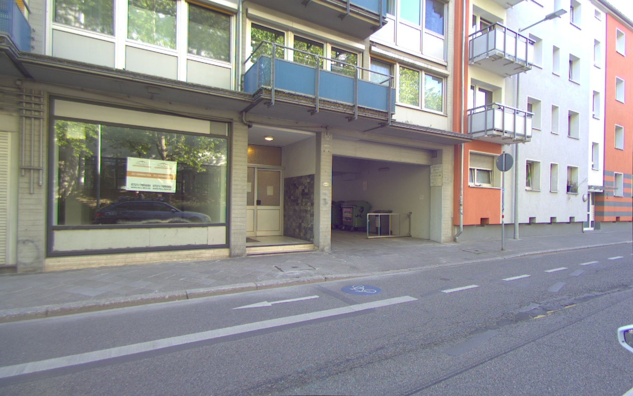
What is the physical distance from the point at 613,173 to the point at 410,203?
16053 mm

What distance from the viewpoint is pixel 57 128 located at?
25.0ft

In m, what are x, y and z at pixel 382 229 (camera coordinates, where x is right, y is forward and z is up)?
(2.82, 14.31, -1.23)

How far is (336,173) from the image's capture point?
1847 cm

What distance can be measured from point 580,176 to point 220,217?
18.8m

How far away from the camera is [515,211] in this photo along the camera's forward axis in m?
14.3

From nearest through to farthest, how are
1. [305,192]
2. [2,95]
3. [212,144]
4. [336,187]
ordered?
[2,95] → [212,144] → [305,192] → [336,187]

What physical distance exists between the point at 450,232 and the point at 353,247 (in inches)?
181

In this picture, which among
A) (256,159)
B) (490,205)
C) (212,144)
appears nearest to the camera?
(212,144)

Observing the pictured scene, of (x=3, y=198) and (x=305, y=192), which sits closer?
(x=3, y=198)

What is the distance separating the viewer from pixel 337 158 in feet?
52.3

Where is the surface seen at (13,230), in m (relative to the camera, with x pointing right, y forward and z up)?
(-5.77, 6.13, -0.54)

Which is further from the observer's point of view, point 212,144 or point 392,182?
point 392,182

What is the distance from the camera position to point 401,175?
46.1ft

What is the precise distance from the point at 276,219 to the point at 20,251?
679cm

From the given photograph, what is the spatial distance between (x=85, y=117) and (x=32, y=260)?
2.87m

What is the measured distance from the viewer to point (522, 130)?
12.5 meters

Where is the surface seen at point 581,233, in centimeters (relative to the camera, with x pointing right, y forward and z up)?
(1281, 1583, -156)

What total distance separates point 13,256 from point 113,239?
63.1 inches

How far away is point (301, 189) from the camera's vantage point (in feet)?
34.0

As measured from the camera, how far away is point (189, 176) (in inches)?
531

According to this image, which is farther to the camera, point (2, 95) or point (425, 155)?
point (425, 155)

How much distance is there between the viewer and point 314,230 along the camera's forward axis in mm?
9557
